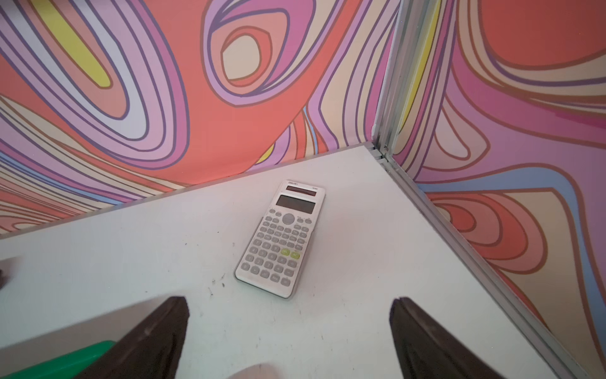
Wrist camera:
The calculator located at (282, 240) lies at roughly 29.8 centimetres from the camera.
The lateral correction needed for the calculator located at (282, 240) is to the left.
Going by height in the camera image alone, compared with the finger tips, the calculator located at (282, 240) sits higher.
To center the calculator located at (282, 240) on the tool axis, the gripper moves 2.1 centimetres to the left and 10.4 centimetres down.
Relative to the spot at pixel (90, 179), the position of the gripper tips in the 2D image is lower.
